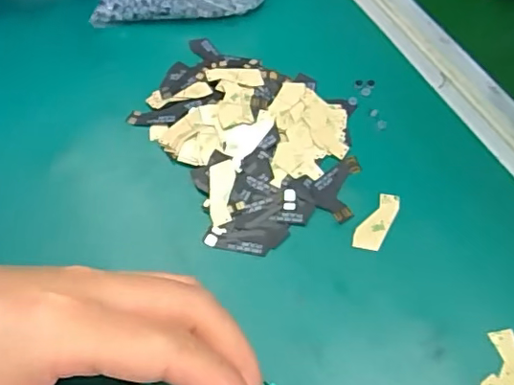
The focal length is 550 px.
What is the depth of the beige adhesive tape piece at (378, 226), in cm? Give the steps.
Edge pixels: (391, 194), (362, 250)
Real size ≈ 3.4 cm
Size in pixels = sqrt((391 - 362)^2 + (250 - 194)^2) = 63 px
Distance from the camera = focal length * real size / size in pixels = 550 * 3.4 / 63 = 29.7 cm
